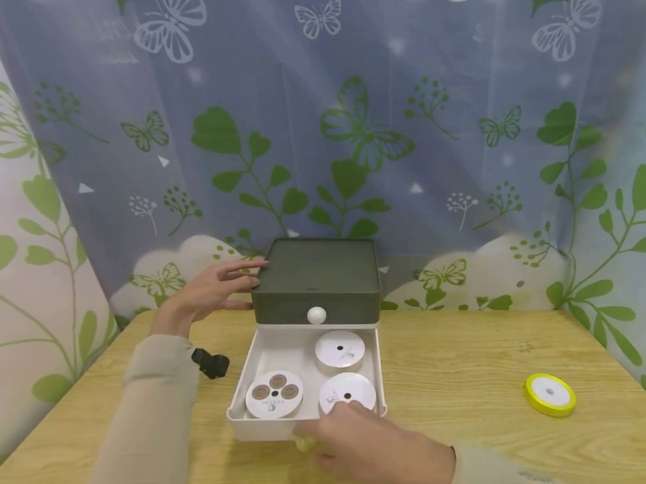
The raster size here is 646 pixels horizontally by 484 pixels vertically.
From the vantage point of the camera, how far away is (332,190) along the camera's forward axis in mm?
625

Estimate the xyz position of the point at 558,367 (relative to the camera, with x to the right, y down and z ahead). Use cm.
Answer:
(44.1, 26.4, 58.9)

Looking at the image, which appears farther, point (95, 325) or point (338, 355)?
point (95, 325)

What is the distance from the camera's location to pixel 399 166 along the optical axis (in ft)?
1.97

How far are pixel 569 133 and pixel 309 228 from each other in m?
0.52

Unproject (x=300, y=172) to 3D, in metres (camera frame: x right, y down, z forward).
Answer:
(-0.039, -0.138, 0.615)

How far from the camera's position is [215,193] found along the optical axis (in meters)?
0.65

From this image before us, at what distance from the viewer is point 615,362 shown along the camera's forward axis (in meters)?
0.59

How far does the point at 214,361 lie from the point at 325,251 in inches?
11.11

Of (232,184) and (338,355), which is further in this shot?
(232,184)

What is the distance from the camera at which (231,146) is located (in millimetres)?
600

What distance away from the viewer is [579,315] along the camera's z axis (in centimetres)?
69.2

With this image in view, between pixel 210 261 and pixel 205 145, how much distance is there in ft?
0.87

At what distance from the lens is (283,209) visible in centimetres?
65.8

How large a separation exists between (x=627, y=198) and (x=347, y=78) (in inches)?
19.91

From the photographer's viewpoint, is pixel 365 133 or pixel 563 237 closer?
pixel 365 133

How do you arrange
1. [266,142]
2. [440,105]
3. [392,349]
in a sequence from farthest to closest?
[392,349] > [266,142] > [440,105]

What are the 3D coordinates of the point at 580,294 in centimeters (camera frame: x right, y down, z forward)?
(56.0, 12.7, 67.9)

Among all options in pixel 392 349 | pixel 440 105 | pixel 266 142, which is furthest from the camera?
pixel 392 349

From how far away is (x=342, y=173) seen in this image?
60.4cm

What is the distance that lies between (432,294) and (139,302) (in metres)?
0.65

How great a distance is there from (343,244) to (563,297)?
52.6 centimetres

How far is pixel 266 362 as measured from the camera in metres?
0.56
